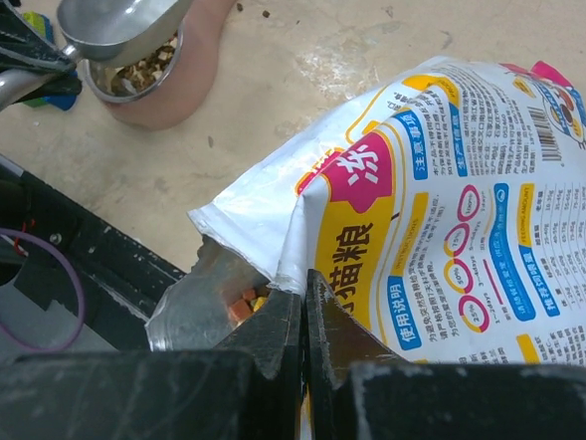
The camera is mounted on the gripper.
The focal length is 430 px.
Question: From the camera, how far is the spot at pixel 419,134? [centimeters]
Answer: roughly 18.9 centimeters

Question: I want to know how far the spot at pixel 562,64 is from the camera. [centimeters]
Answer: roughly 38.4 centimeters

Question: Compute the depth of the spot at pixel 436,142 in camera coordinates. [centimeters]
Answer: roughly 19.4 centimeters

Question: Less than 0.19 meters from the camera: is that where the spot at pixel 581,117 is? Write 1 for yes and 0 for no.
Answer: 0

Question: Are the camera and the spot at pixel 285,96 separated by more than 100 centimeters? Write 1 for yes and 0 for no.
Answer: 0

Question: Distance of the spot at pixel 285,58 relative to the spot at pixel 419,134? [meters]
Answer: roughly 0.333 meters

